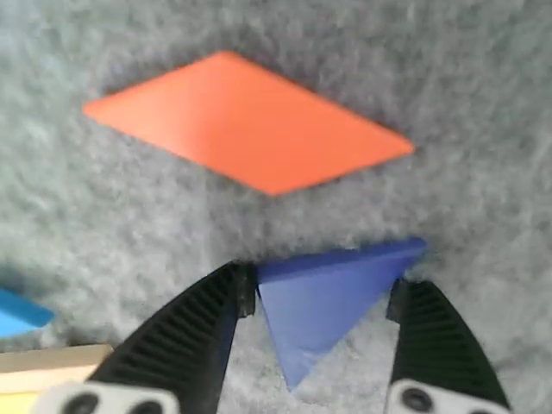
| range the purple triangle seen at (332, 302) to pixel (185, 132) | 6 cm |
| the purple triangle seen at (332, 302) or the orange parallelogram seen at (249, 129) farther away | the purple triangle |
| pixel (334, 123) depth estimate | 9 cm |
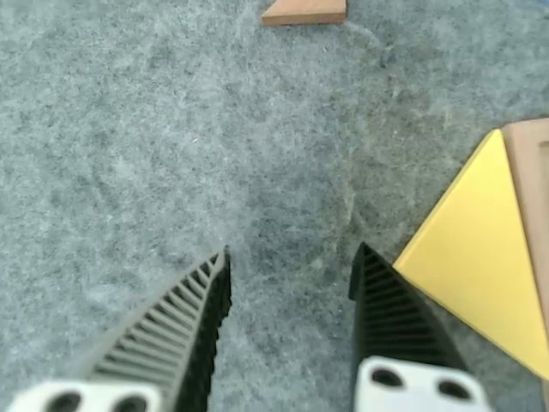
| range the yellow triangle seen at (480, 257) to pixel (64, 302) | 17 cm |
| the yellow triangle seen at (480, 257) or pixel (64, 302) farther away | pixel (64, 302) |
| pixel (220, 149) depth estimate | 16 cm |
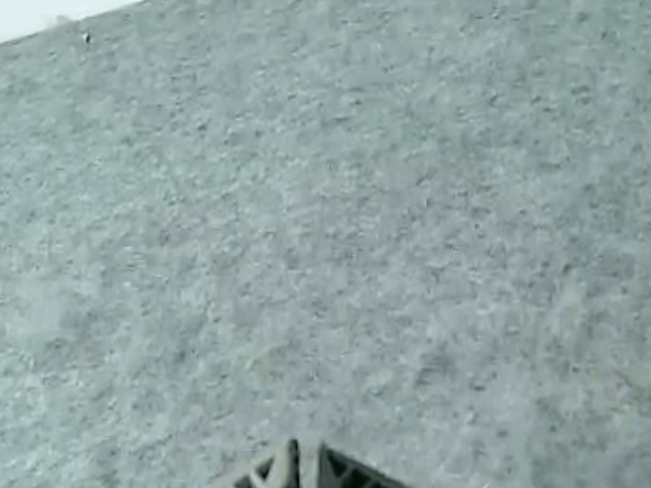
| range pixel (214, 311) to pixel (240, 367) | 3 cm |
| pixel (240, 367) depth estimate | 25 cm |
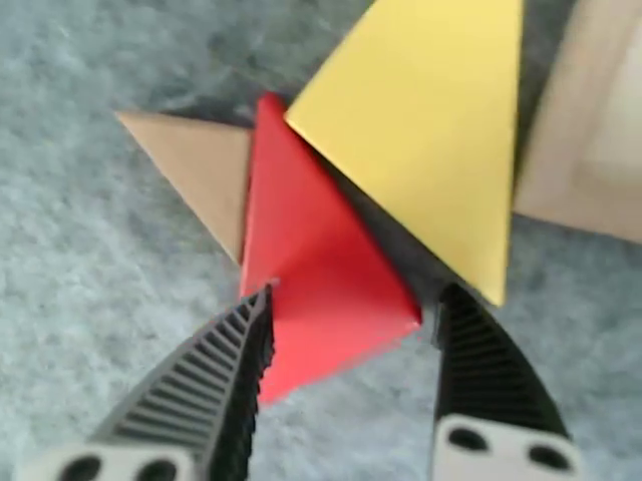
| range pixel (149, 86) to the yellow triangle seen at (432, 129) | 7 cm |
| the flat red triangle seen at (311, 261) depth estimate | 12 cm |
